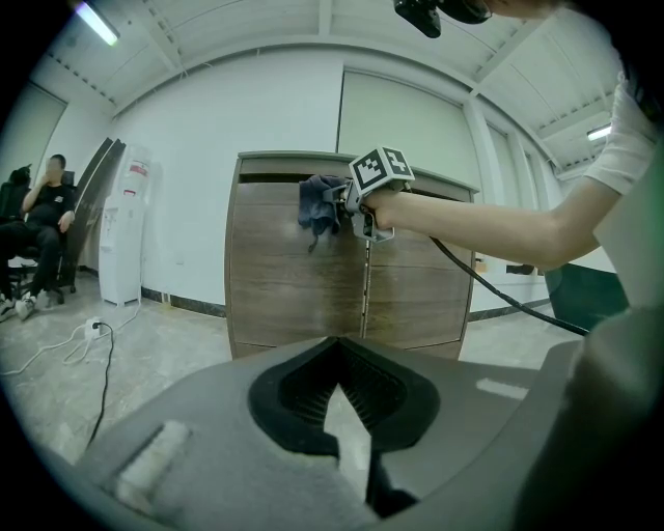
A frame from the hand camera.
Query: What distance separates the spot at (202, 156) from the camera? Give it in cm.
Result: Somewhere near 82.1 cm.
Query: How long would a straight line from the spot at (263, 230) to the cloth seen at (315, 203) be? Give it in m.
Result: Around 0.150 m.
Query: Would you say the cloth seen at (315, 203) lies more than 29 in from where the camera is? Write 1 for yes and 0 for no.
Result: 0
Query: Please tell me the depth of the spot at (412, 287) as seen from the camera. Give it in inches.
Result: Somewhere near 16.1 in.
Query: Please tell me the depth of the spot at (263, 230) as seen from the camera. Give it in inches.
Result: Approximately 14.7 in.
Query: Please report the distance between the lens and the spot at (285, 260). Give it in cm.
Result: About 38.1 cm from the camera.
